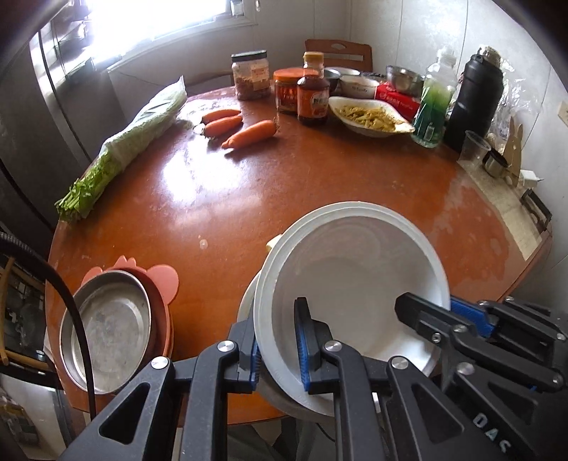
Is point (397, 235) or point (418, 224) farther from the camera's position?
point (418, 224)

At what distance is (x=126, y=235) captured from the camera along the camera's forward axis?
0.853 feet

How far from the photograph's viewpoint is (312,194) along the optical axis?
0.28 metres

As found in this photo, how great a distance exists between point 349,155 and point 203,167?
242 millimetres

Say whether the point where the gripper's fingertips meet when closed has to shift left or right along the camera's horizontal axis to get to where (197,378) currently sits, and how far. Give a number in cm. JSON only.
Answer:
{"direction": "left", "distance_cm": 2.8}

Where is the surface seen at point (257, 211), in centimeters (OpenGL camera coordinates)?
(-3.0, 4.5, -26.8)

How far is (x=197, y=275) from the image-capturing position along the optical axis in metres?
0.23

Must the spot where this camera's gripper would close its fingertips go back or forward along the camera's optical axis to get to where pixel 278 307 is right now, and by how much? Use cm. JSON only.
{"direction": "back", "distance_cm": 2.4}

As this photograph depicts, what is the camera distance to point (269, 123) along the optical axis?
33.8 centimetres

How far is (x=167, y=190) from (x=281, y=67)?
1289 mm

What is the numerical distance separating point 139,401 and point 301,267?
11.4 cm

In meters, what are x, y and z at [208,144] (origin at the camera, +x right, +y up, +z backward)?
(-0.140, 0.199, -0.367)

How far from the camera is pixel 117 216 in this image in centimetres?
28.3

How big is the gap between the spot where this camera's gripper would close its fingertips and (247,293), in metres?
0.04

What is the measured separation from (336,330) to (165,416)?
0.372 ft

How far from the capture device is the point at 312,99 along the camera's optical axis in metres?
0.33

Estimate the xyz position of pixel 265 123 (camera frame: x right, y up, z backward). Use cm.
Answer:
(-2.8, 21.7, -33.6)

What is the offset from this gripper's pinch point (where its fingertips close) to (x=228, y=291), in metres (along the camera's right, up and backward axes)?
(-0.054, -0.010, -0.085)

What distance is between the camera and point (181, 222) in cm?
26.6

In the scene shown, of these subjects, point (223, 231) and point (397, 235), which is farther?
point (223, 231)

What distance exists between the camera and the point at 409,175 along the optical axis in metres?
0.30

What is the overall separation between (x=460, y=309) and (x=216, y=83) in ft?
4.75

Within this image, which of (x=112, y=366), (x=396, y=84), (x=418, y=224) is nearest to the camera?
(x=112, y=366)

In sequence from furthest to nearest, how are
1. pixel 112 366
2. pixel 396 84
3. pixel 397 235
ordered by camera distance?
pixel 396 84 > pixel 112 366 > pixel 397 235

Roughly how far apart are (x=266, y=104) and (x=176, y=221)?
1.275ft

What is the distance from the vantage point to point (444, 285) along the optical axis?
0.330 ft

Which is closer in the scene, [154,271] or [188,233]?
[154,271]
